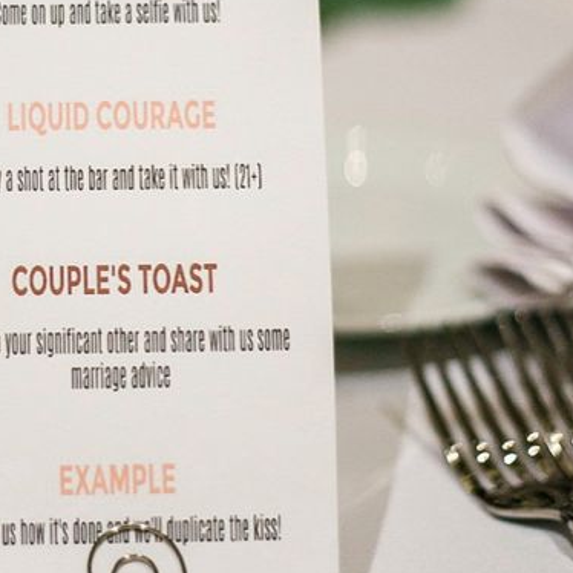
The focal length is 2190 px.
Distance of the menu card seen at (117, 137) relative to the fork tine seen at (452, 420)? I'd say 13.1 cm.
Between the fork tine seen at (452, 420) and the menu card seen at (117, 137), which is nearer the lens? I'd say the menu card.
